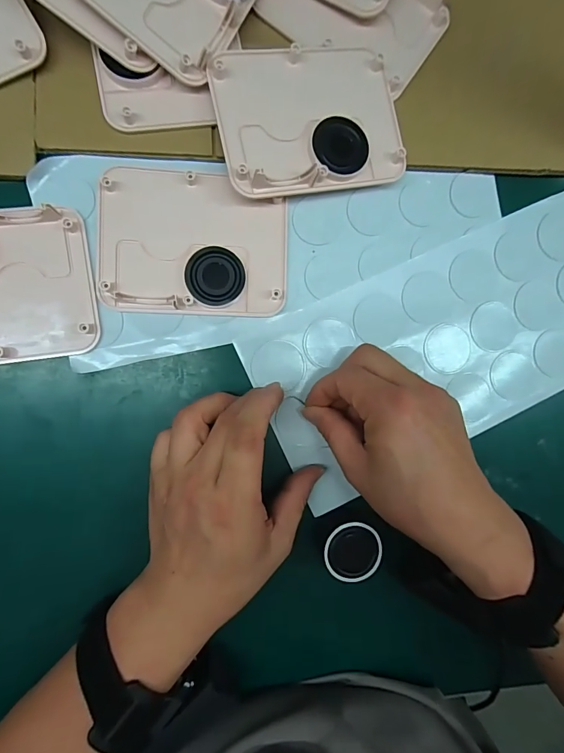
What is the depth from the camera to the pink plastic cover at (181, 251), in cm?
26.8
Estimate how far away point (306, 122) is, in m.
0.261
